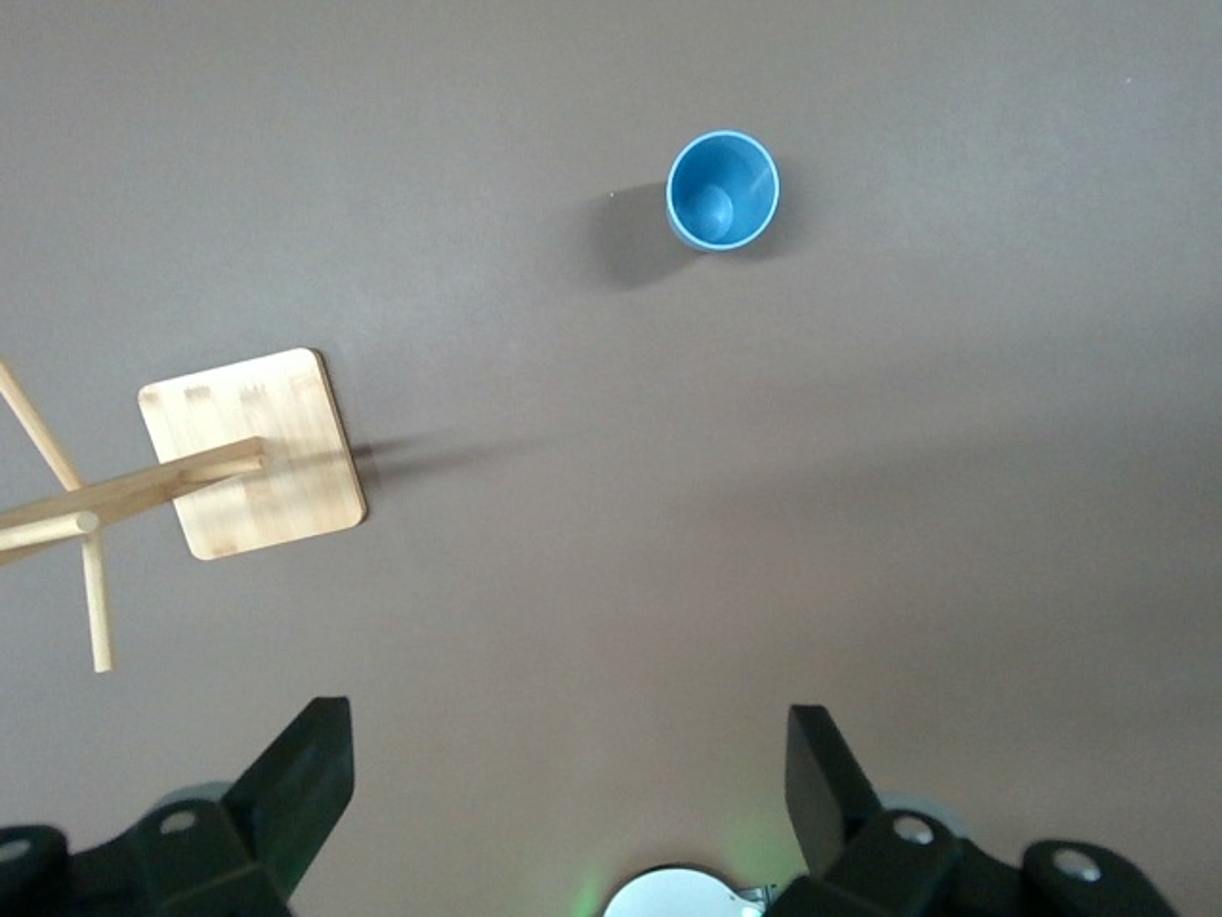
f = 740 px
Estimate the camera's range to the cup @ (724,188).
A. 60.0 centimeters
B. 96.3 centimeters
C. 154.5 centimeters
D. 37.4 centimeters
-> A.
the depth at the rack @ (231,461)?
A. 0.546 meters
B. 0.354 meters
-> A.
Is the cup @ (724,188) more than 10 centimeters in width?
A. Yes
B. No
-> B.
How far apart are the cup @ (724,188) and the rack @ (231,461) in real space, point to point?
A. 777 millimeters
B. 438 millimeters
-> B.
